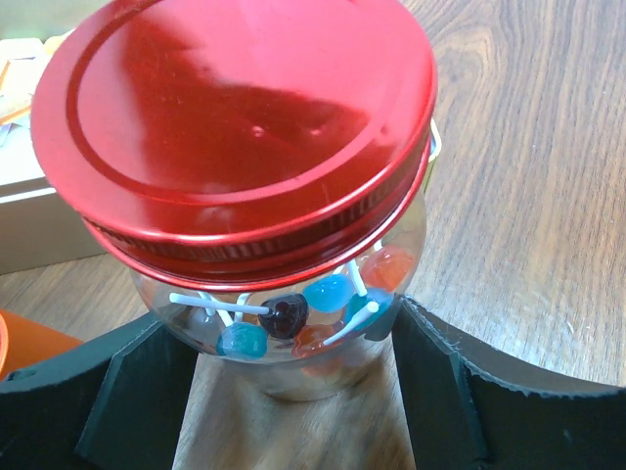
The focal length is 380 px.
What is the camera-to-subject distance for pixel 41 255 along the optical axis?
7.26 inches

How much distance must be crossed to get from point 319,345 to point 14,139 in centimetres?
25.4

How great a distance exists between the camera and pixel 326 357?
0.314 ft

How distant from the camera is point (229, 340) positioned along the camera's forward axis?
0.081 m

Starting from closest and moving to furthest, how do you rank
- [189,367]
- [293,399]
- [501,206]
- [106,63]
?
[106,63], [189,367], [293,399], [501,206]

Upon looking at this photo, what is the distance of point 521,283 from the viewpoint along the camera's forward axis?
0.578 ft

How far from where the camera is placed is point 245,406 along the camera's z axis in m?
0.157

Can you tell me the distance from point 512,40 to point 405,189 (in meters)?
0.264

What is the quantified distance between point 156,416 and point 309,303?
0.061m

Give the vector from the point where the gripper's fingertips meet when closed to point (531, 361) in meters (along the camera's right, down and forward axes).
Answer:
(0.098, 0.028, 0.011)

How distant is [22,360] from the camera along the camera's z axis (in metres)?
0.125

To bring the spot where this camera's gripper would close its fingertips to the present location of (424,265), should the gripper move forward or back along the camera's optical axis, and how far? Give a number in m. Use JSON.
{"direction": "forward", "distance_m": 0.035}

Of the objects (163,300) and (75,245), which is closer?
(163,300)

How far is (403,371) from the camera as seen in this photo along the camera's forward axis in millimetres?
127

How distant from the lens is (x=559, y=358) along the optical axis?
15.9 cm

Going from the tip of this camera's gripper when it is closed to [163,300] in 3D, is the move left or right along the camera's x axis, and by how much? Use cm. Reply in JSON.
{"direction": "left", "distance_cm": 2.3}

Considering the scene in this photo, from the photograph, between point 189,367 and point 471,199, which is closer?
point 189,367

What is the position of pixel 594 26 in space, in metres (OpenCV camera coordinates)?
(0.190, -0.146, 0.261)

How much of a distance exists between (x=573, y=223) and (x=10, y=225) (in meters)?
0.262

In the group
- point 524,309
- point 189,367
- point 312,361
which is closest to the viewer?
point 312,361

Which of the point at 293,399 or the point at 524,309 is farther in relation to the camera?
the point at 524,309

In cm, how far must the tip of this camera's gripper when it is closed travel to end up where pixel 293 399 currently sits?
3.9

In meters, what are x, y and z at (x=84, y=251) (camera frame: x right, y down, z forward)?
(-0.118, 0.007, 0.189)

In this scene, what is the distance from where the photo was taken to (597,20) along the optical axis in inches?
10.43

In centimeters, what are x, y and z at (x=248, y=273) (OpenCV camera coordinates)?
(-1.0, 0.5, 5.5)

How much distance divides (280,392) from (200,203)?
107 millimetres

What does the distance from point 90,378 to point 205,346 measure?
23 millimetres
